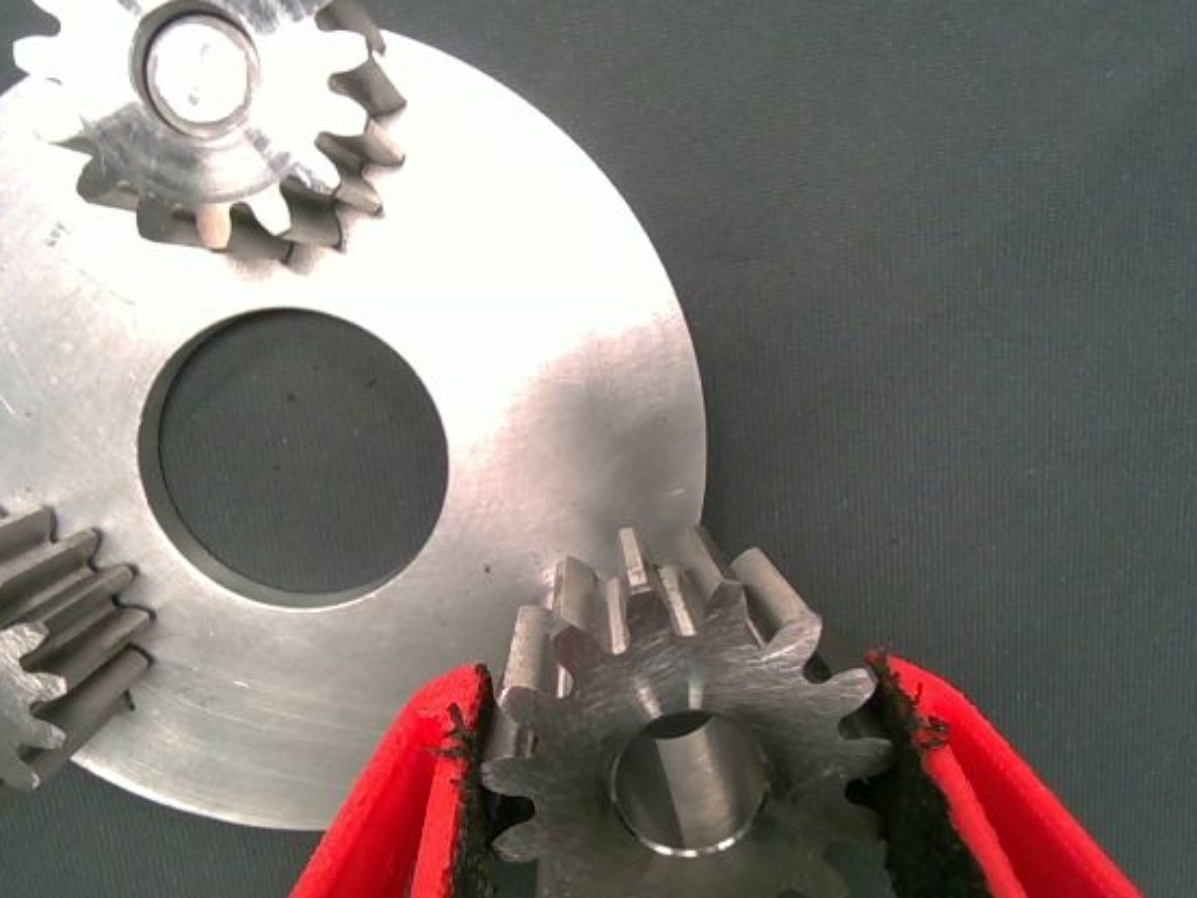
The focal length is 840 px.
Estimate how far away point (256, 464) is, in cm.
14.1
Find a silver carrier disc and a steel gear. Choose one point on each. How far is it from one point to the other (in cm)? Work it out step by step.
Silver carrier disc: pixel (507, 273), depth ≈ 13.1 cm
Steel gear: pixel (230, 89), depth ≈ 10.0 cm
Offset across the image ≈ 3.4 cm
Depth offset = 13.1 − 10.0 = 3.1 cm
Straight-line distance = √(offset across the image² + depth offset²) = √(3.4² + 3.1²) = 4.6 cm
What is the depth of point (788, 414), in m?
0.147
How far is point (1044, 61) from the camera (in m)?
0.138
